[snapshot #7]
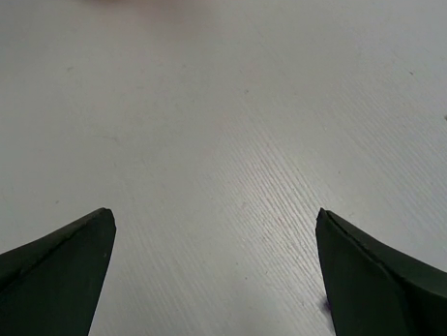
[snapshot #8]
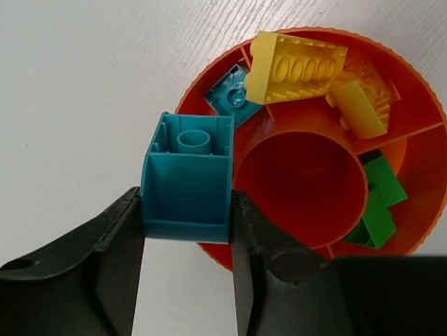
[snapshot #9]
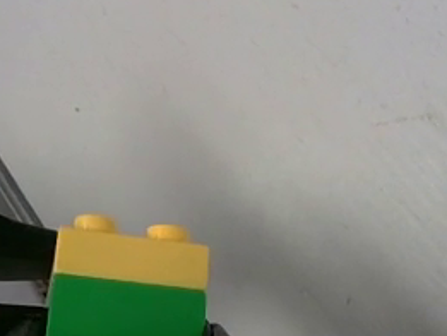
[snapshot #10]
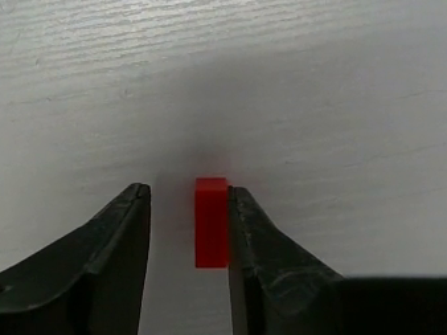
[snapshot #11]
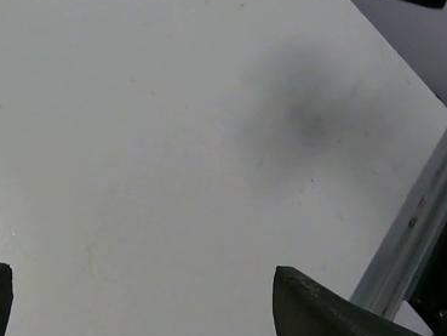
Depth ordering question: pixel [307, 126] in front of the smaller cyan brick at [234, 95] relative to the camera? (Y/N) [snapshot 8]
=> Y
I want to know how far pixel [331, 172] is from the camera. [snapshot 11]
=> 543 mm
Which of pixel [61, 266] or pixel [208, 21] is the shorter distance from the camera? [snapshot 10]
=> Pixel [61, 266]
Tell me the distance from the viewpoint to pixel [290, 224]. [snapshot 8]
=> 211 mm
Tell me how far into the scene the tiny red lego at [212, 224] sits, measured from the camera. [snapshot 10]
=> 161 mm
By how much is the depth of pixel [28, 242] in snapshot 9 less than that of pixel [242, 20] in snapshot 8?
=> 94 mm
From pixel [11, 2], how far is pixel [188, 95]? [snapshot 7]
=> 249 mm
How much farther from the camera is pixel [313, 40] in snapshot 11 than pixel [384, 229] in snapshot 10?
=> 460 mm
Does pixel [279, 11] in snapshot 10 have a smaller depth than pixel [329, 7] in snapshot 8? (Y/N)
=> Y
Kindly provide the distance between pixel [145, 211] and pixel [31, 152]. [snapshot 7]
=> 133 mm
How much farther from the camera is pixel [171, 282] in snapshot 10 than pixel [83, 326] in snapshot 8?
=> 102 mm
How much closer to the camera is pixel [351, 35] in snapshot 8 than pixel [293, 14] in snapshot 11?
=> 460 mm
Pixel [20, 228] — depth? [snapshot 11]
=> 334 mm
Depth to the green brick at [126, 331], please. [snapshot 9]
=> 129 mm
